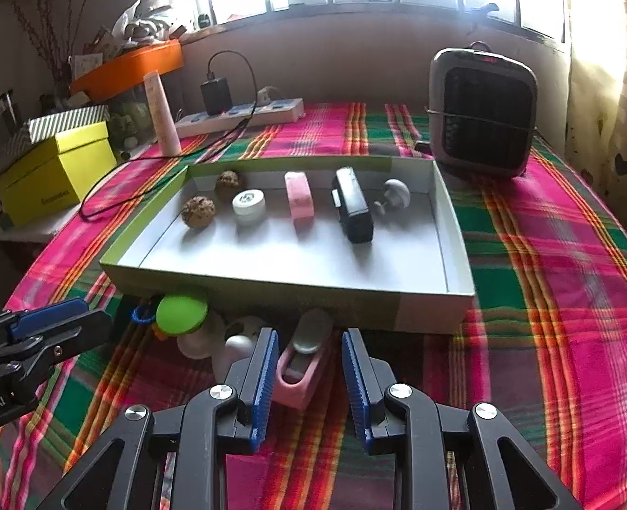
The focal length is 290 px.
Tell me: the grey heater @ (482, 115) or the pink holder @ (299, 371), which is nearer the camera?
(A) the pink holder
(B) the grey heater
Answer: A
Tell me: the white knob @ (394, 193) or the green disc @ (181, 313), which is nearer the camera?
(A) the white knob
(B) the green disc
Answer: B
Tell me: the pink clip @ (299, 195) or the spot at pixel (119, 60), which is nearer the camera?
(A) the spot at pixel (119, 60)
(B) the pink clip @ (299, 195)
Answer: B
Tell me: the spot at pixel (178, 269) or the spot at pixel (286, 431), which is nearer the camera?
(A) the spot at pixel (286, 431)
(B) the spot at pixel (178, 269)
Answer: A
